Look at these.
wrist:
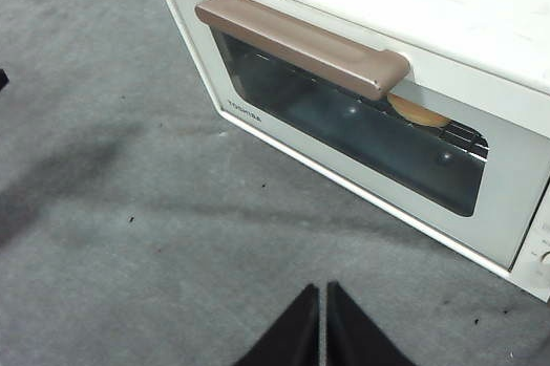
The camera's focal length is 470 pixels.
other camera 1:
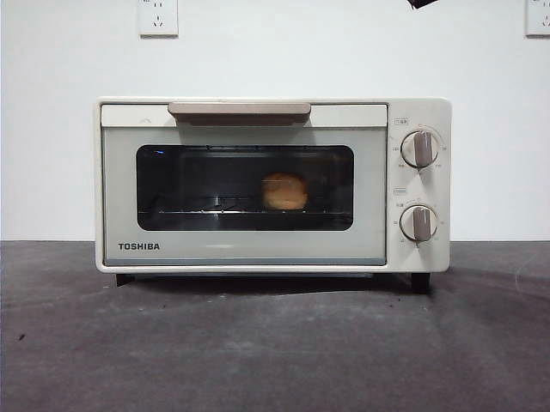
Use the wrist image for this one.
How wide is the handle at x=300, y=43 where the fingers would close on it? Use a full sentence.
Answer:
Side to side, the width of the handle at x=300, y=43 is about 1.0 in.
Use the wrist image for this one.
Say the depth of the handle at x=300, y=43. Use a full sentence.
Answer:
The handle at x=300, y=43 sits 9.8 in from the camera.
